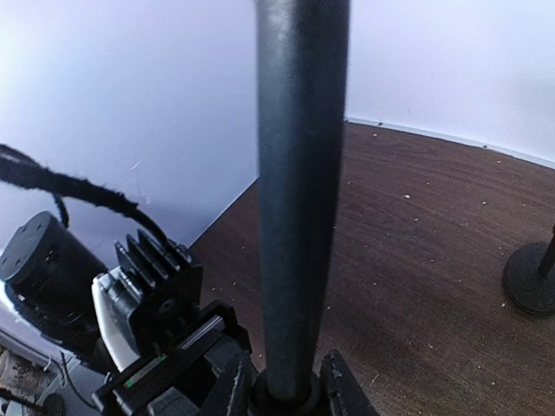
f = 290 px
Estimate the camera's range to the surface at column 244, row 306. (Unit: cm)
48.0
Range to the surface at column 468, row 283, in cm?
33.9
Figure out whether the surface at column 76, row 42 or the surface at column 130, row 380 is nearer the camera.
surface at column 130, row 380
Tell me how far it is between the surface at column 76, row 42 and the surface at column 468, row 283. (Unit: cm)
78.2
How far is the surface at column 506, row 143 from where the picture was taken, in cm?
45.3
